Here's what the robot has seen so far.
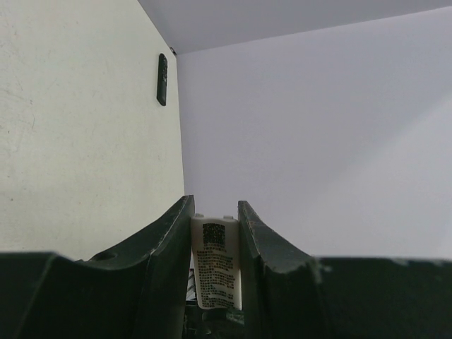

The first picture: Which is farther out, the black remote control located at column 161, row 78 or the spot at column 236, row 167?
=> spot at column 236, row 167
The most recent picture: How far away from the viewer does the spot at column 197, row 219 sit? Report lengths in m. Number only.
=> 0.129
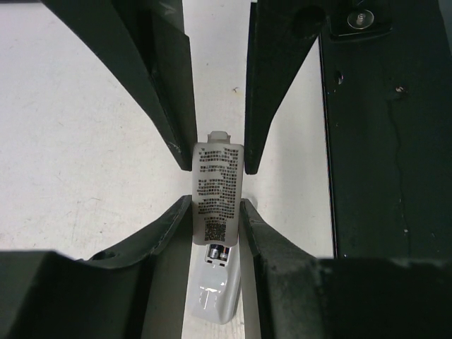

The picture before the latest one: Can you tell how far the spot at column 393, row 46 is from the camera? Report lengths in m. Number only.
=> 0.845
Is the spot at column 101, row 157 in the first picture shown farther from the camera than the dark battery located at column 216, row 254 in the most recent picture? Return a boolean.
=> True
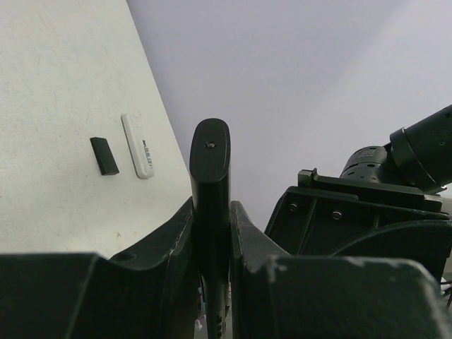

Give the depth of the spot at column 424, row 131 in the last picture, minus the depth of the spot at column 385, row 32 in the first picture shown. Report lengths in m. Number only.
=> -0.636
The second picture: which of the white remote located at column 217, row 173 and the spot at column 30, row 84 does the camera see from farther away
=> spot at column 30, row 84
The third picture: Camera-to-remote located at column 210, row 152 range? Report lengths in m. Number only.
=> 0.096
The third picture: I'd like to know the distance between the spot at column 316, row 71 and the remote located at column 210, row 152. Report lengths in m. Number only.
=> 0.774
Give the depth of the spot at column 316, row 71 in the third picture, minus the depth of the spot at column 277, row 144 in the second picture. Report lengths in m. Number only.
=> 0.448
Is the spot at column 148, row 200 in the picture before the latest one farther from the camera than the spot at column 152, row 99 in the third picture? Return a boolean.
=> False
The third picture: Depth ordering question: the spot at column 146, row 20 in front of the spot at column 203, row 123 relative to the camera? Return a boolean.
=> False
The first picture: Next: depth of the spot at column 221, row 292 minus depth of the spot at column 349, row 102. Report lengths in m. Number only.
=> -0.708
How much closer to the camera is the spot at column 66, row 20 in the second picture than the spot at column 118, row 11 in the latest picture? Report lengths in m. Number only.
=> 0.634
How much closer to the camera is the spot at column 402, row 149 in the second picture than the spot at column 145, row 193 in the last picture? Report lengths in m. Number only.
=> 0.263
